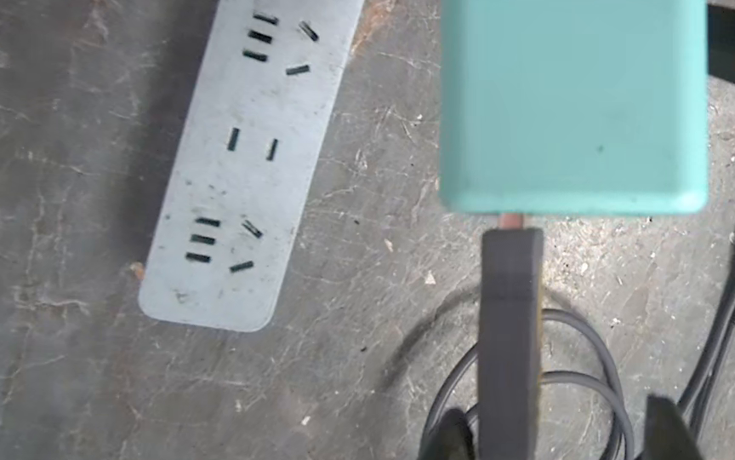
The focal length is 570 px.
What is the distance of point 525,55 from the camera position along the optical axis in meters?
0.08

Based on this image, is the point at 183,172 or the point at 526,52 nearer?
the point at 526,52

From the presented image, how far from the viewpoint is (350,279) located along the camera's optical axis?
0.27 m

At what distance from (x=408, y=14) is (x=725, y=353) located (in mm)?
245

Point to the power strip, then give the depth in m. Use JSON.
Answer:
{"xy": [267, 66], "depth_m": 0.216}

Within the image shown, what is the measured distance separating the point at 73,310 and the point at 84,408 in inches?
1.50

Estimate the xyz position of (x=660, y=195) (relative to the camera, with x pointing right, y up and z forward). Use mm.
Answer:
(41, 4, 75)

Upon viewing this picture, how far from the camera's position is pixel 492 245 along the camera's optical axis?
87mm

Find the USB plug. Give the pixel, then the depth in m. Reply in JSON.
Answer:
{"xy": [511, 324], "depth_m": 0.089}

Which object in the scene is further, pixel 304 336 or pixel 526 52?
pixel 304 336

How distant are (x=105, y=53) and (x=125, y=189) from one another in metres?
0.05

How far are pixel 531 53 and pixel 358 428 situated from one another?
0.24 meters

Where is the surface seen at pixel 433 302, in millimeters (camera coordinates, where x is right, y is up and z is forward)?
(32, -31, 276)

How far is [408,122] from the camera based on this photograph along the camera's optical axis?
251 millimetres

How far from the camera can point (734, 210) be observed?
27.0 cm

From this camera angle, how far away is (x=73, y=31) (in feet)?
0.78

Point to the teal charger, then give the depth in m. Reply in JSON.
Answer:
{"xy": [572, 94], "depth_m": 0.078}

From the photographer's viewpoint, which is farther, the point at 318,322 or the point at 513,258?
the point at 318,322

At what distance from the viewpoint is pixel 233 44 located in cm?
21.3

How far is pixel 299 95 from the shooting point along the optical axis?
8.61 inches
